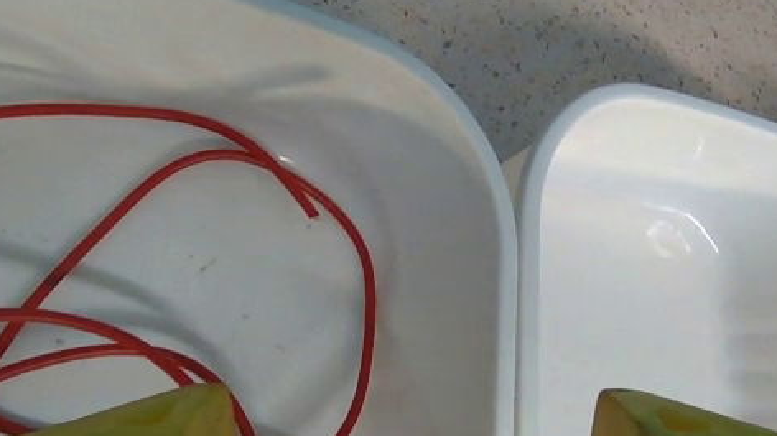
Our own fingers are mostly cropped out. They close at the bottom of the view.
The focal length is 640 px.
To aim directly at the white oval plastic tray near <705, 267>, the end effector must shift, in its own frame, down.
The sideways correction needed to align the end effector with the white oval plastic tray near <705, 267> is 0.126 meters right.
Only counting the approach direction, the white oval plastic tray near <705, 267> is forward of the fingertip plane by 0.165 meters.
